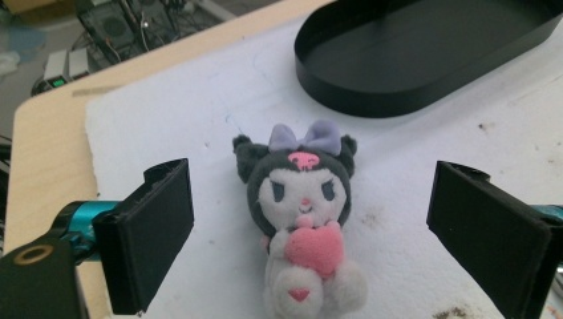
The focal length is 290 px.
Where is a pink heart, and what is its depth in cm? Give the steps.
Location: (315, 245)
Edge pixels: (291, 233), (343, 259)
Apparent size = √((343 − 291)² + (259 − 233)²) = 58 px
Real size ≈ 2.8 cm
Depth = focal length × real size ÷ apparent size = 290 × 2.8 ÷ 58 = 14.0 cm
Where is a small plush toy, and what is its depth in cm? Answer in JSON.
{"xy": [296, 172], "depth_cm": 16.4}
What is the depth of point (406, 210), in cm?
20.0
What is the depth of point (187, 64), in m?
0.33
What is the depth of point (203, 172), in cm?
23.9
